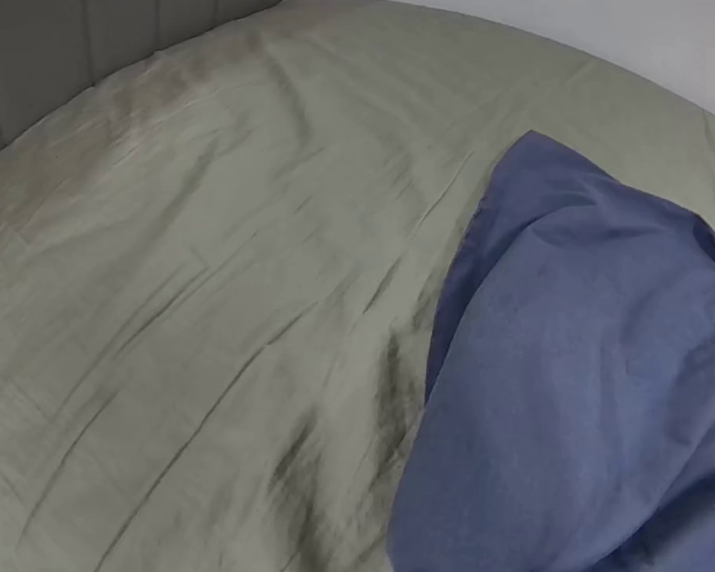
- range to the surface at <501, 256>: 0.28 m
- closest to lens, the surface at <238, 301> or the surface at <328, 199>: the surface at <238, 301>
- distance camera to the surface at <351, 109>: 0.45 m
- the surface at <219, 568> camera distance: 0.16 m
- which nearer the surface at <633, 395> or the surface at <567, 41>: the surface at <633, 395>
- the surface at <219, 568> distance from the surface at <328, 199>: 0.25 m
